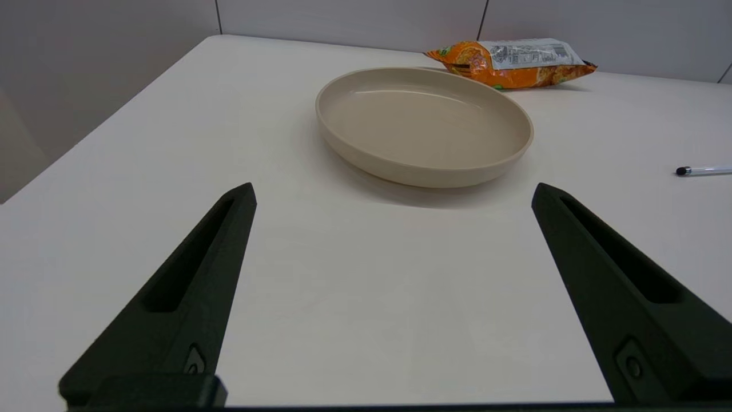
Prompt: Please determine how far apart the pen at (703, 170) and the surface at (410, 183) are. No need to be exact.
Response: They're about 31 cm apart.

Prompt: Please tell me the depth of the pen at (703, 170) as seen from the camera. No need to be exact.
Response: About 37 cm.

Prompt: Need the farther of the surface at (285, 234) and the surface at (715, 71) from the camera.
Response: The surface at (715, 71) lies farther out.

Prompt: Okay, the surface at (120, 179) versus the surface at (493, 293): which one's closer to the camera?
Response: The closer one is the surface at (493, 293).

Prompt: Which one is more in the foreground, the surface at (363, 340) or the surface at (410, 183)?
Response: Closer: the surface at (363, 340)

